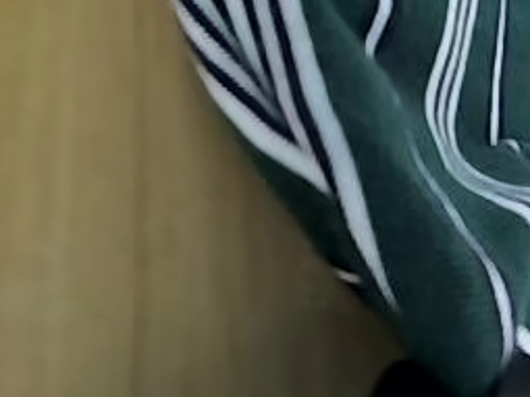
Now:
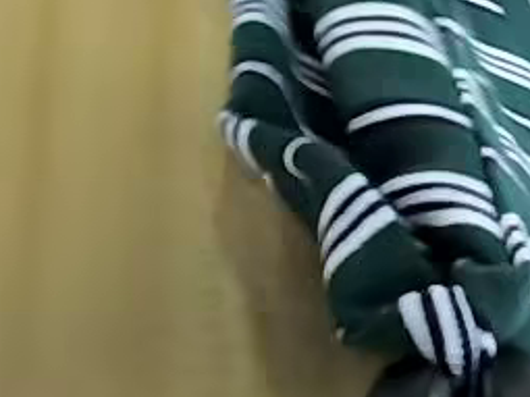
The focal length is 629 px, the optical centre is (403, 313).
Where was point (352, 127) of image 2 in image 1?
moved
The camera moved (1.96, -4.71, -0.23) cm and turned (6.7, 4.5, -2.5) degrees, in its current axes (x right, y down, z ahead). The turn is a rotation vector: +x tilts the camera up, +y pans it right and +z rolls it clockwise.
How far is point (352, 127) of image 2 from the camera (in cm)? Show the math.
Match in image 1: it moved, so can't triangulate
Depth ≈ 12.5 cm
